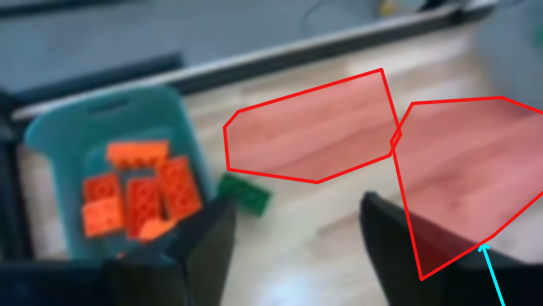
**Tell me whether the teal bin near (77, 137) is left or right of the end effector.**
left

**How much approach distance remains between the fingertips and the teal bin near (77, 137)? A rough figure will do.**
approx. 19 centimetres

